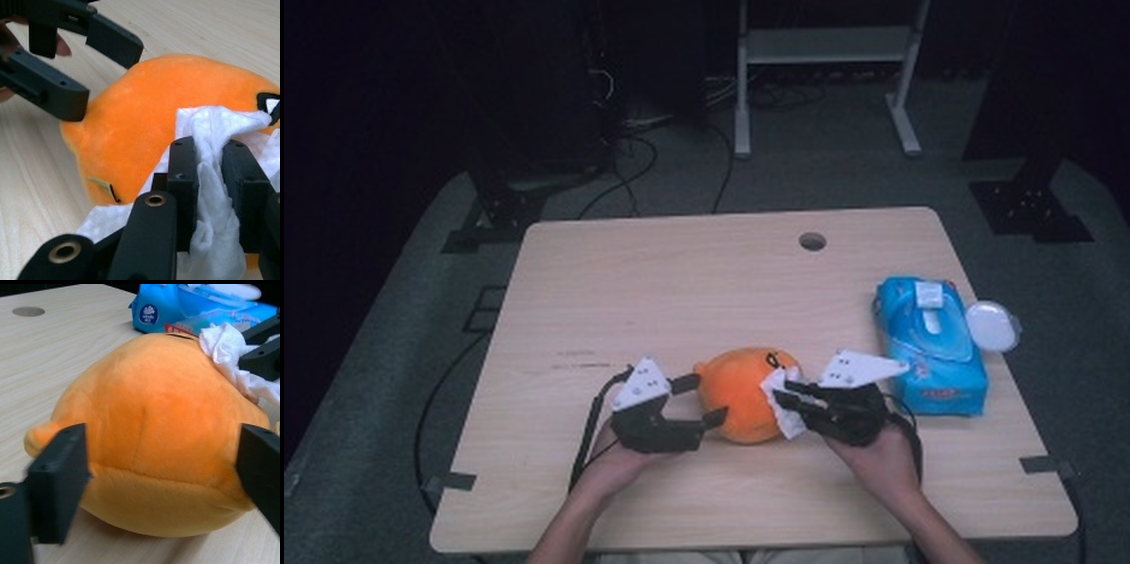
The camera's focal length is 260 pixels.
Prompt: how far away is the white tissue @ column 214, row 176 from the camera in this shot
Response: Roughly 8.4 centimetres.

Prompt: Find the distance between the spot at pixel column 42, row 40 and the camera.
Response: Roughly 20.4 centimetres.

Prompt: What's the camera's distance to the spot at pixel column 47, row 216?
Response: Roughly 19.4 centimetres.

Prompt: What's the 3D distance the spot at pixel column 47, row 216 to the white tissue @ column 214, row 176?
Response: Roughly 14.7 centimetres.

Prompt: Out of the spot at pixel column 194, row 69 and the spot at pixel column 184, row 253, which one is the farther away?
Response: The spot at pixel column 194, row 69.

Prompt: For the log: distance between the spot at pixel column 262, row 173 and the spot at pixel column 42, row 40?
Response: Roughly 18.9 centimetres.

